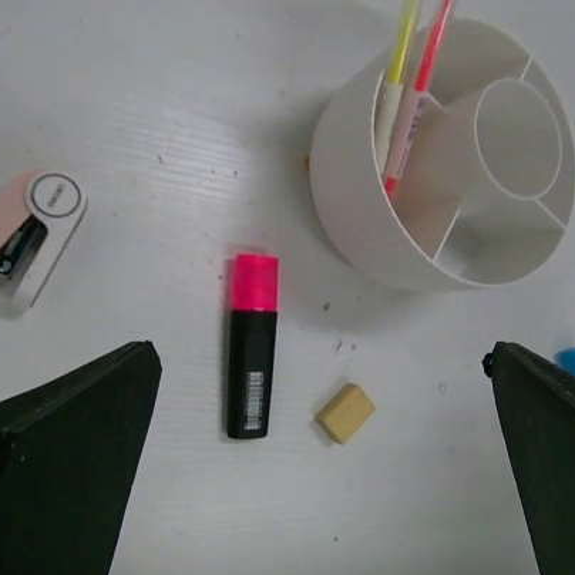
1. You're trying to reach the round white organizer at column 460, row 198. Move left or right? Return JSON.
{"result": "right"}
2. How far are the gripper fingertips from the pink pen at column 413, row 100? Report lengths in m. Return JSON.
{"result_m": 0.172}
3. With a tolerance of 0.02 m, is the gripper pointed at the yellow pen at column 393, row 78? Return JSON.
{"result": false}
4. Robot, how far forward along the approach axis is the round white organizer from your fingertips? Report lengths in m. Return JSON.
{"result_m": 0.138}
